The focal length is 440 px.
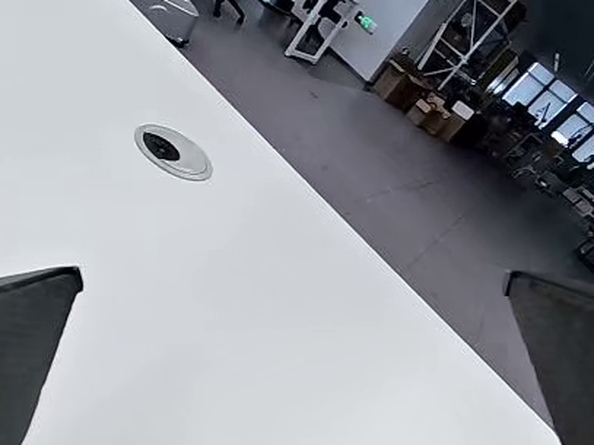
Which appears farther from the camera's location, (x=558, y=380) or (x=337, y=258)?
(x=337, y=258)

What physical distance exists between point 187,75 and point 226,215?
0.687 feet

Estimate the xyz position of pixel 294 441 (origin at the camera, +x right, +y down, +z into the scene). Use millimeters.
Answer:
(-1, 101, 198)

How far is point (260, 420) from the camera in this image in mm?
196

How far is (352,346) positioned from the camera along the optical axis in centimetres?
27.9

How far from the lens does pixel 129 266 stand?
219 millimetres

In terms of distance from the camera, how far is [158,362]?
0.615ft

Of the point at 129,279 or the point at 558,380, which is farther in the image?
the point at 129,279

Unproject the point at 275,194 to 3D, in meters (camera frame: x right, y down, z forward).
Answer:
(-0.018, -0.023, 0.368)

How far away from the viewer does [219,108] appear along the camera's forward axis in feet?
1.415

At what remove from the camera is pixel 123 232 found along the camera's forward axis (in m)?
0.235

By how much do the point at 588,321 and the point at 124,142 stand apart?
288 millimetres

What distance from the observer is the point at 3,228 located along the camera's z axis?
0.640 ft

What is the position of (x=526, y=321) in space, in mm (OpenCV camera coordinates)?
(47, 20, 90)

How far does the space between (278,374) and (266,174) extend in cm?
20.5

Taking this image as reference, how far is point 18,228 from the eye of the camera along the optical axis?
7.84 inches

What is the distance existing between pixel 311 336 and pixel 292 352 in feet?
0.080

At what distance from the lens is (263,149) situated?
1.383ft

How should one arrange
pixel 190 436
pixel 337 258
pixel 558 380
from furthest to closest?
1. pixel 337 258
2. pixel 190 436
3. pixel 558 380

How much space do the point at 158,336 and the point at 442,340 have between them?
9.46 inches

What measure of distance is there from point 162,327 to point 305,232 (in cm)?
16.9

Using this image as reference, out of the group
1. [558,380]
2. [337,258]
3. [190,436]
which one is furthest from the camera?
[337,258]
